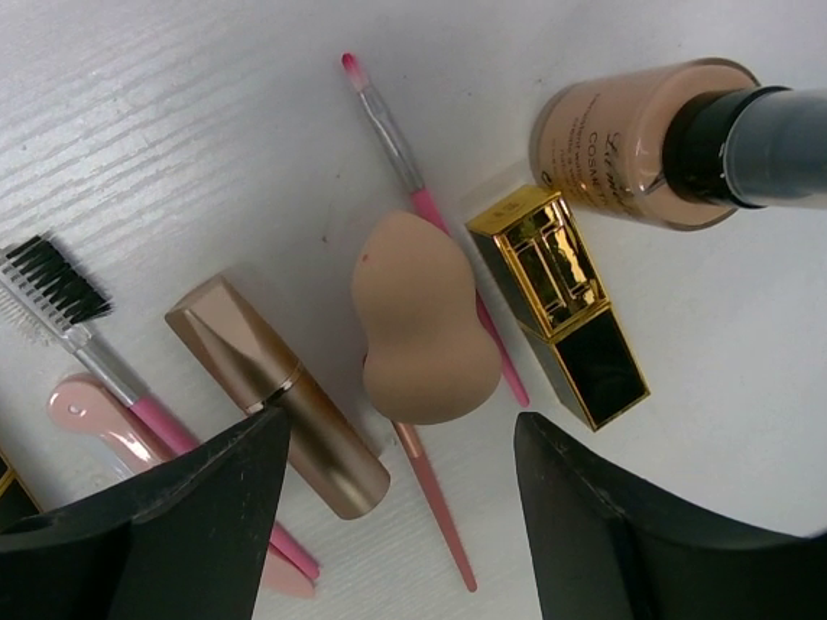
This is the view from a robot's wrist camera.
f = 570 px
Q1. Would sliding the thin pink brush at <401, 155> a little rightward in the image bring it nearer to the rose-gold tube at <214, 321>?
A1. no

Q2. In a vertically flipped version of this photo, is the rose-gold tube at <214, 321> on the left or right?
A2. left

